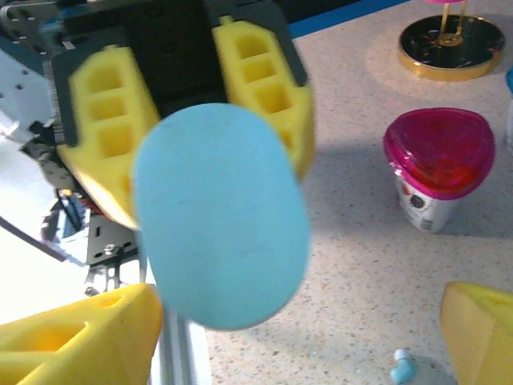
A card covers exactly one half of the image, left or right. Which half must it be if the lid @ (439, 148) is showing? left
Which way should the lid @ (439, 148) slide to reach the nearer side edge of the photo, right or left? right
